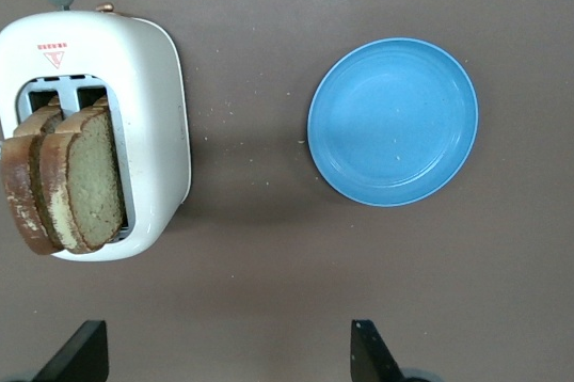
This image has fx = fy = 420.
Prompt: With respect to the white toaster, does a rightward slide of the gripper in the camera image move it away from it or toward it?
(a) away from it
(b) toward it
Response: (a)

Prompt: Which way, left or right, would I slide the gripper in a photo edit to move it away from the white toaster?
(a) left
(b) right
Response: (b)

